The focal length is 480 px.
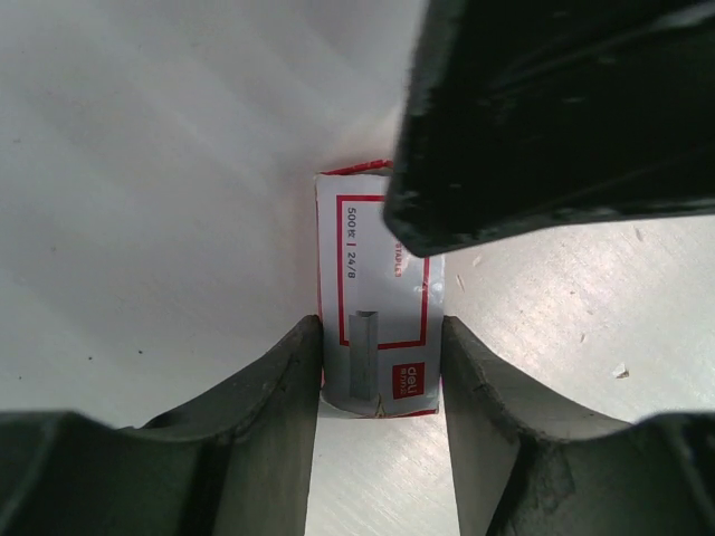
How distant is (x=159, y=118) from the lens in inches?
5.71

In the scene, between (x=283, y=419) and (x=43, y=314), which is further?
(x=43, y=314)

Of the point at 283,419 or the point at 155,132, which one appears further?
the point at 155,132

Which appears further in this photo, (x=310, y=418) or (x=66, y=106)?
(x=66, y=106)

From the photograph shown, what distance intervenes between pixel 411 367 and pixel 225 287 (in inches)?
2.48

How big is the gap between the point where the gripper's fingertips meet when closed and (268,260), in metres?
0.040

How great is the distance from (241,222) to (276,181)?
0.017 m

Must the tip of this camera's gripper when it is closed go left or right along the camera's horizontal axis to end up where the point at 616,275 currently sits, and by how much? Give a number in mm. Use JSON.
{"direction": "right", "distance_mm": 74}

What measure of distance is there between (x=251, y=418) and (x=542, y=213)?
54 millimetres

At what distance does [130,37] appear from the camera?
0.142 metres

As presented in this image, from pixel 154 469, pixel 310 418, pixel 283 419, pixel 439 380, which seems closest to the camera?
pixel 154 469

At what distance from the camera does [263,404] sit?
0.082 metres

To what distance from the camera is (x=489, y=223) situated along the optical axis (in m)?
0.074

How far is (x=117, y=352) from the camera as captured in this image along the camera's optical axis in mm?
158

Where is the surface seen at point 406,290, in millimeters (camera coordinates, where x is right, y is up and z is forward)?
(14, -6, 132)

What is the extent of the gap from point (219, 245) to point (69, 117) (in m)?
0.056

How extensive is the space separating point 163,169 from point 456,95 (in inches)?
4.41

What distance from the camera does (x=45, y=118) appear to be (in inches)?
5.77

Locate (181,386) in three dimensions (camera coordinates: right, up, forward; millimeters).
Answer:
(-57, -39, 159)

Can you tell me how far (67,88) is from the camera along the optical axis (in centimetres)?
14.5

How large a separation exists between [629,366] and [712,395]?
0.103 feet

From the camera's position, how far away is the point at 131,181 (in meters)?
0.149

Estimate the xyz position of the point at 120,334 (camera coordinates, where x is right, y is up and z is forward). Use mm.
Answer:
(-75, -21, 157)

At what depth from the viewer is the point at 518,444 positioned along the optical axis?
0.057 meters

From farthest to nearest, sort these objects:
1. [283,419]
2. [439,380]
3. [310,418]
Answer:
[439,380] > [310,418] > [283,419]

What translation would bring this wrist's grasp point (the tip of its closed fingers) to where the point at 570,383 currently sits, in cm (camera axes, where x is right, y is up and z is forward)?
(6.3, -1.9, 0.5)

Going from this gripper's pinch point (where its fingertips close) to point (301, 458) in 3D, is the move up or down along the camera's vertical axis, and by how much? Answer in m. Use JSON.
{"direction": "down", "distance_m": 0.023}
